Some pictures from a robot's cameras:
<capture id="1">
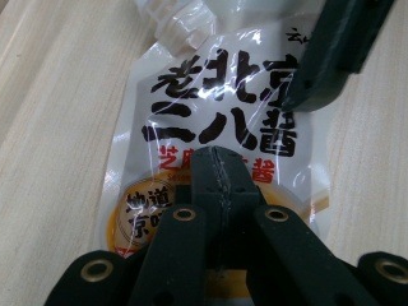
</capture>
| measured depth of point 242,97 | 10.4 centimeters |
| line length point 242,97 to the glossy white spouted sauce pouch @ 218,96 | 0.9 centimeters |
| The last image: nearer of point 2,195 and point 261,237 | point 261,237 |
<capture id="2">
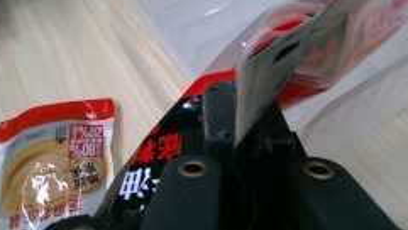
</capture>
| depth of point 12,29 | 36.4 centimeters |
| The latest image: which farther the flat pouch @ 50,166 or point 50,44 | point 50,44 |
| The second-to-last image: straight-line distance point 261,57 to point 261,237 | 6.9 centimeters |
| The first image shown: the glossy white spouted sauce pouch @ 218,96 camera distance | 10.3 centimeters |
